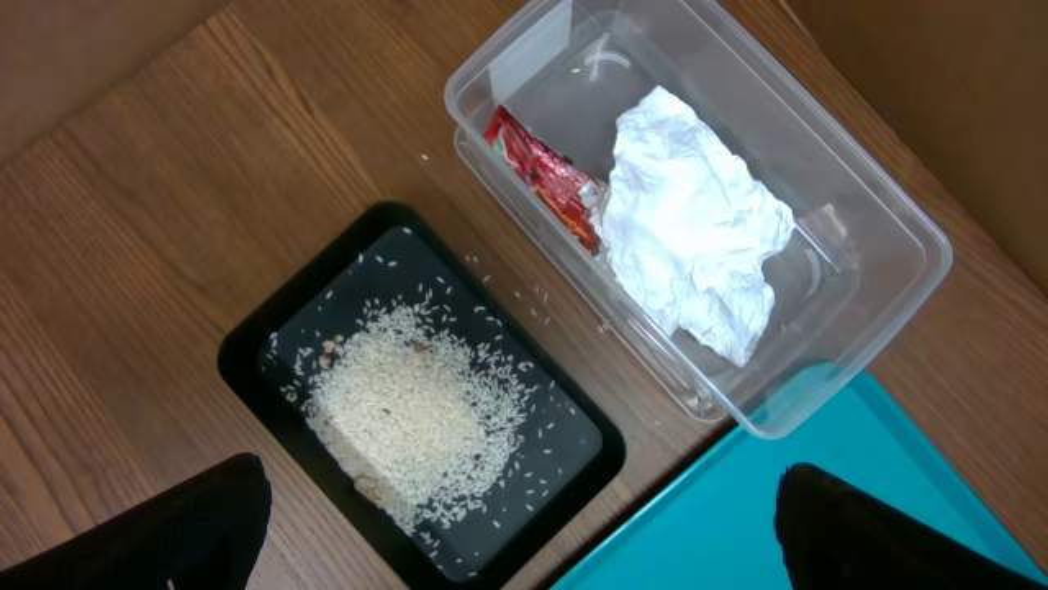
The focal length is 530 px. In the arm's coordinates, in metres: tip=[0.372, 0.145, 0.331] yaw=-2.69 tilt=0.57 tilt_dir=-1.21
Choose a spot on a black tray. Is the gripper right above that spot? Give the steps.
Black tray: pixel (569, 459)
Going straight down, the gripper lands at: (500, 385)
Offset right in the image ≈ 0.057 m
Offset up in the image ≈ -0.057 m
Image right, in the arm's axes = (cos(yaw), sin(yaw)) = (cos(-2.69), sin(-2.69)) = (-0.900, -0.436)
Image up, in the arm's axes = (-sin(yaw), cos(yaw)) = (0.436, -0.900)
Move = offset right × image right + offset up × image up = 0.057 × (-0.900, -0.436) + (-0.057) × (0.436, -0.900) = (-0.076, 0.026) m
New position = tip + move = (0.372, 0.145) + (-0.076, 0.026) = (0.296, 0.171) m
Distance to move = √((-0.076)² + 0.026²) = 0.080 m
Lined up (within 0.02 m)? 0.080 ≥ 0.02, so no
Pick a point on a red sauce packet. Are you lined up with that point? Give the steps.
Red sauce packet: pixel (547, 172)
Going straight down, the gripper lands at: (500, 385)
Offset right in the image ≈ 0.036 m
Offset up in the image ≈ 0.170 m
Image right, in the arm's axes = (cos(yaw), sin(yaw)) = (cos(-2.69), sin(-2.69)) = (-0.900, -0.436)
Image up, in the arm's axes = (-sin(yaw), cos(yaw)) = (0.436, -0.900)
Move = offset right × image right + offset up × image up = 0.036 × (-0.900, -0.436) + 0.170 × (0.436, -0.900) = (0.042, -0.169) m
New position = tip + move = (0.372, 0.145) + (0.042, -0.169) = (0.414, -0.024) m
Distance to move = √(0.042² + (-0.169)²) = 0.174 m
Lined up (within 0.02 m)? 0.174 ≥ 0.02, so no
